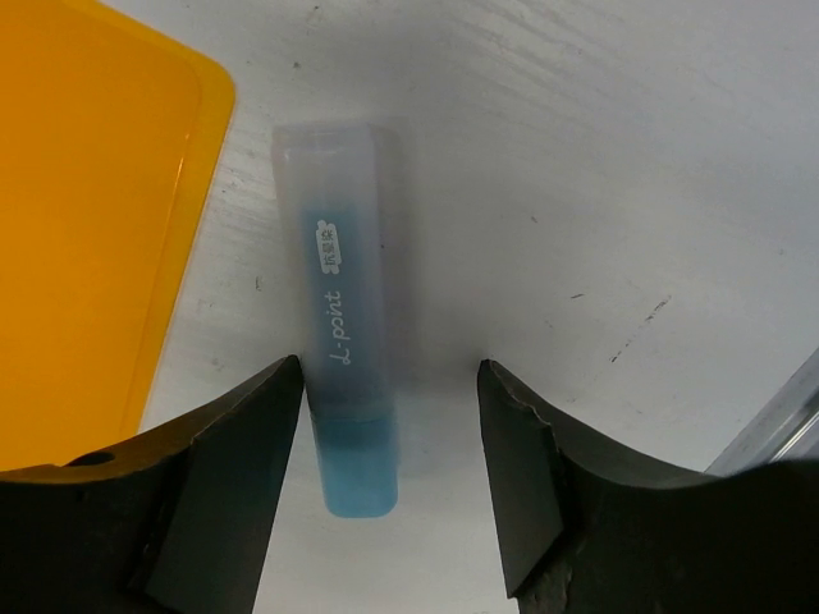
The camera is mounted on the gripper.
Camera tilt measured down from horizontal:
62°
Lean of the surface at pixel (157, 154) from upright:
88°
